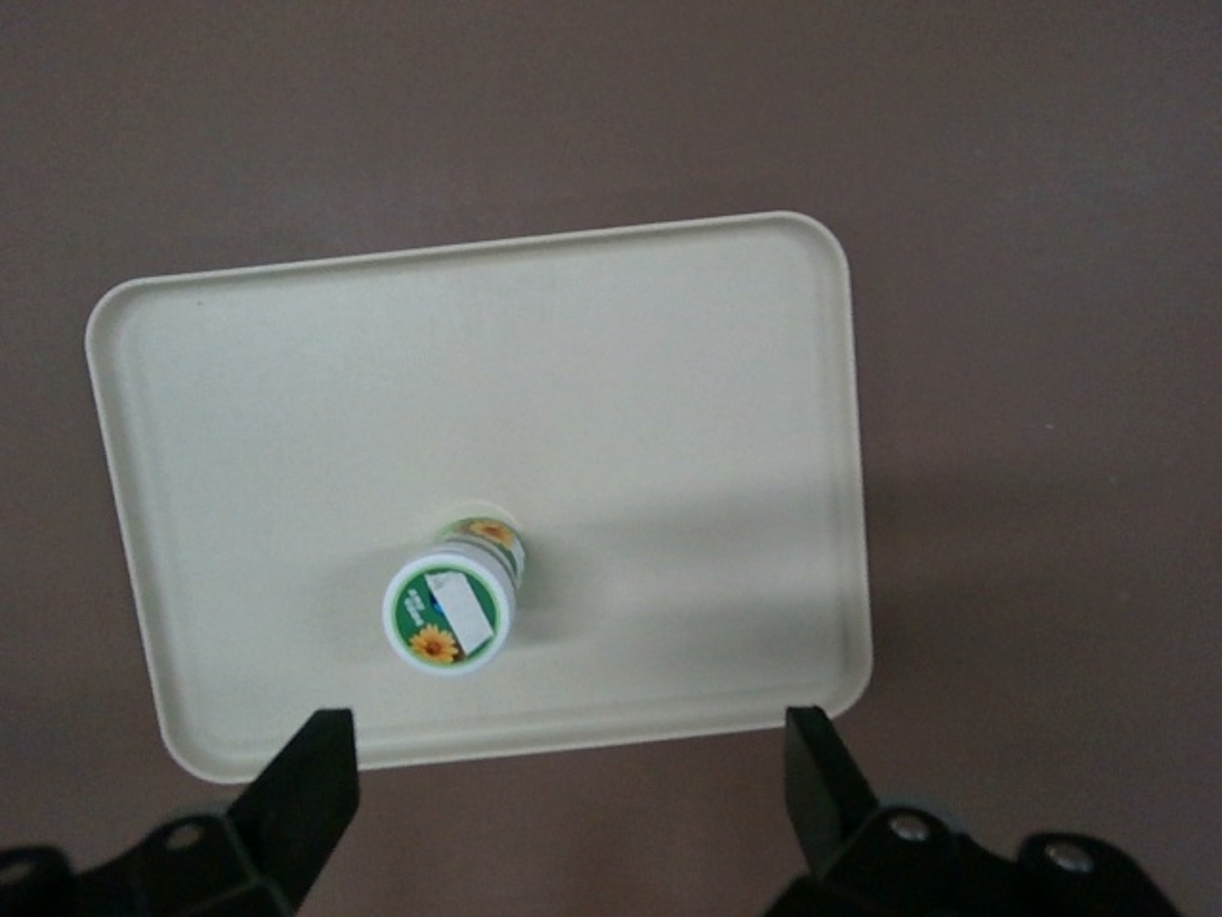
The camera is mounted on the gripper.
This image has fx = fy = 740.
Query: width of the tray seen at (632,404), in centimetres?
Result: 27.2 centimetres
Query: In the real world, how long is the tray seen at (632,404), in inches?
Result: 15.2 inches
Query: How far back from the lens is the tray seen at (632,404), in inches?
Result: 15.0 inches
